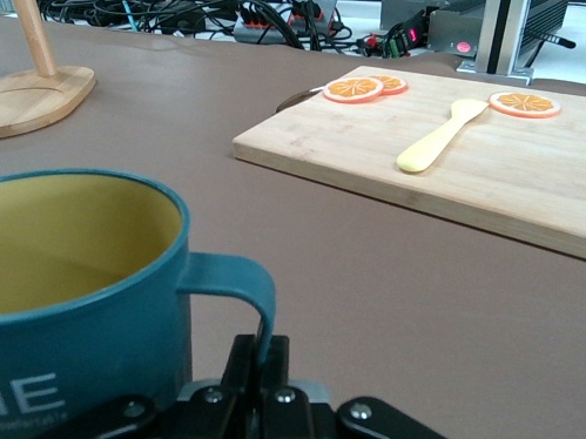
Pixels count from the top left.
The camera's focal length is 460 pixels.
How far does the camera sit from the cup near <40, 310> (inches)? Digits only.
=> 3.7
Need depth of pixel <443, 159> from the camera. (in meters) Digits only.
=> 0.327
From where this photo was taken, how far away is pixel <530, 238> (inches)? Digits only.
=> 10.5
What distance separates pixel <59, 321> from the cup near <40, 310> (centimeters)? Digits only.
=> 0.4
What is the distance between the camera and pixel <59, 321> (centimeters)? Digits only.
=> 9.4
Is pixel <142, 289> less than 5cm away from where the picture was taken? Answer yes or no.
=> No.
